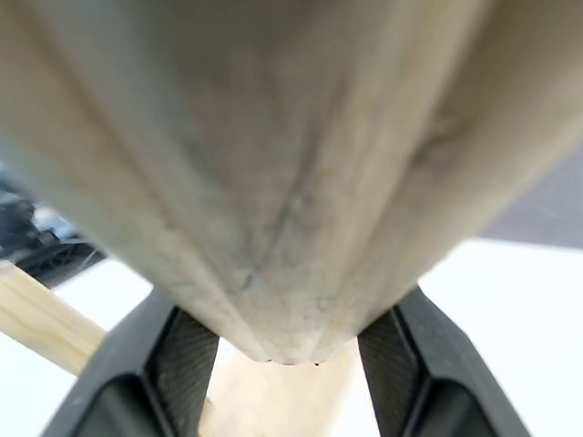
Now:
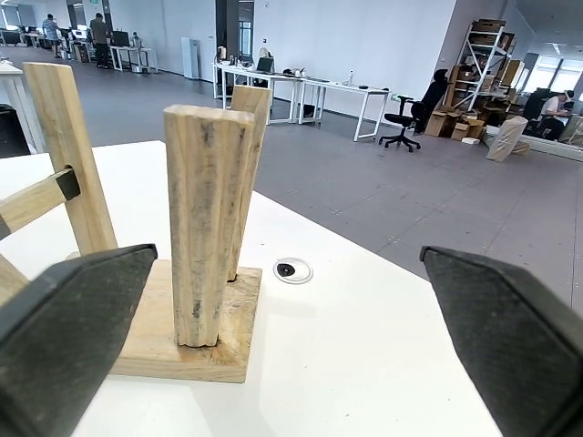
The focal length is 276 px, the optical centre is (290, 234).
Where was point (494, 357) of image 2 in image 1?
on the gripper
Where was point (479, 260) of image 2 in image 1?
on the gripper
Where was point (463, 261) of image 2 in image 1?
on the gripper
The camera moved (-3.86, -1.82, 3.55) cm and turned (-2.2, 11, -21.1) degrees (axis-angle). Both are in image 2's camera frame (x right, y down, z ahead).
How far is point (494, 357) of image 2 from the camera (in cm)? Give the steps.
Match in image 1: it moves with the camera, so can't triangulate
Estimated depth ≈ 6.4 cm
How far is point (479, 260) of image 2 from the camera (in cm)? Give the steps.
Match in image 1: it moves with the camera, so can't triangulate
Estimated depth ≈ 7.2 cm
